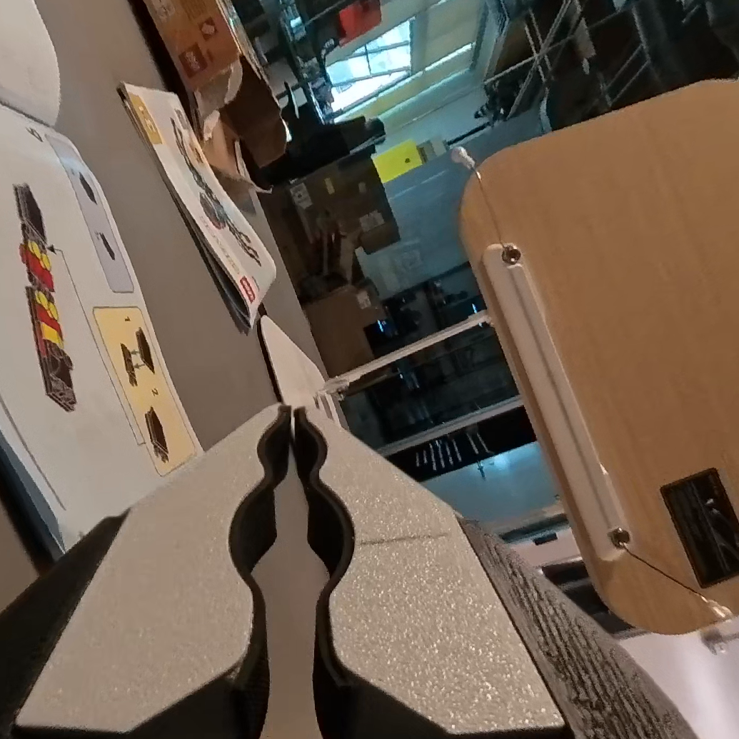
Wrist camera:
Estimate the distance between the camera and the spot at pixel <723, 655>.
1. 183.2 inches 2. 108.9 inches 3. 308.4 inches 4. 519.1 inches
1. 183.2 inches

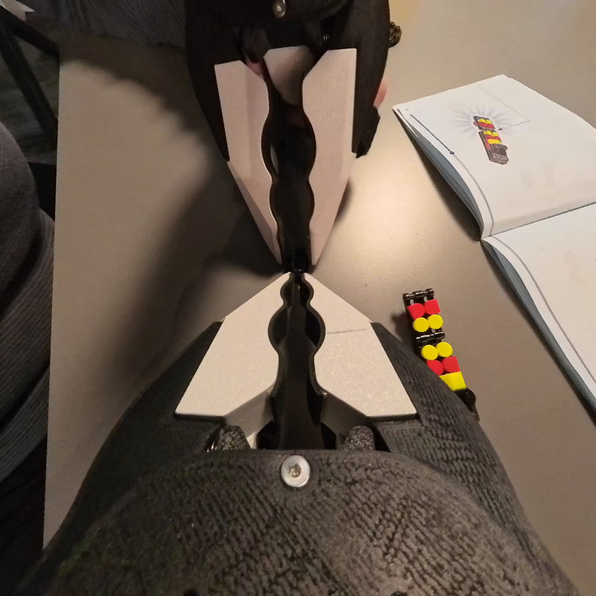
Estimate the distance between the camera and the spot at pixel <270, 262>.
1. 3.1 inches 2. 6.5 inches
2. 6.5 inches

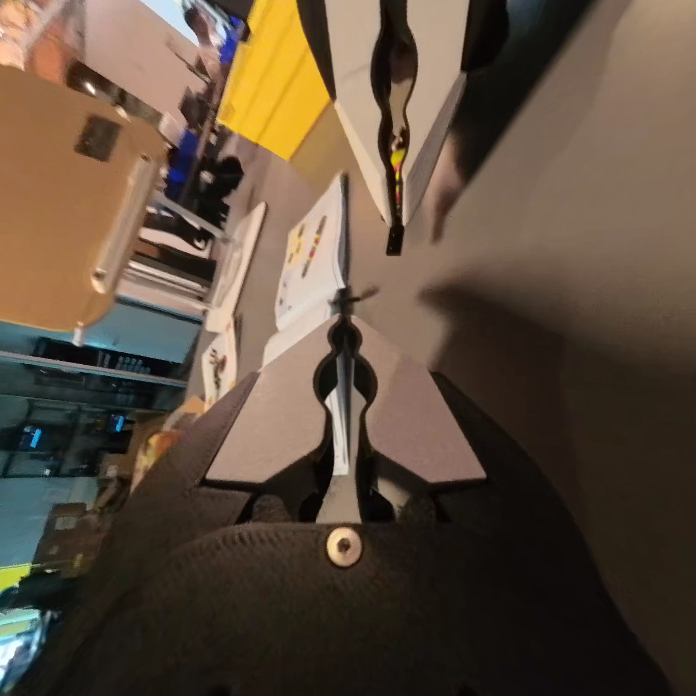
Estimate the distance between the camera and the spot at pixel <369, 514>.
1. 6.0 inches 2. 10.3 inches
1. 6.0 inches

